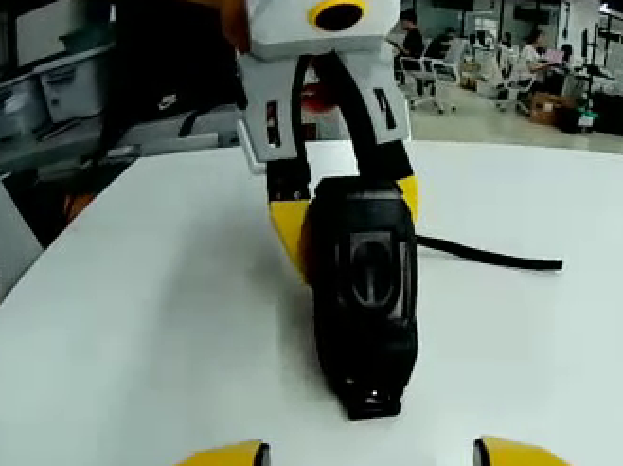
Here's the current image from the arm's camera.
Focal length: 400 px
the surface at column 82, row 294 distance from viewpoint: 10.1 inches
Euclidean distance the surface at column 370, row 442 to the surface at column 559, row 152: 22.0 inches
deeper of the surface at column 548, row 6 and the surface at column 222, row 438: the surface at column 548, row 6
